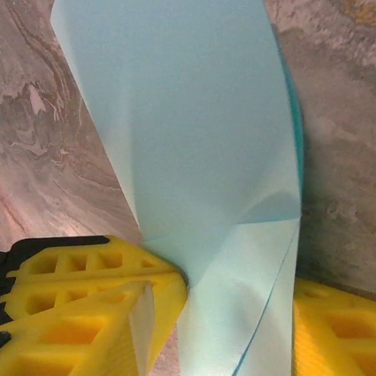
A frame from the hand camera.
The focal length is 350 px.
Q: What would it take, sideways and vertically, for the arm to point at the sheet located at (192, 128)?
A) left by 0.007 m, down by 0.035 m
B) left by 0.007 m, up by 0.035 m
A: B
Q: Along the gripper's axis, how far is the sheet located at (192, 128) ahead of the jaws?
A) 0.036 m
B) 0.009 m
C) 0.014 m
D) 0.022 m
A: A
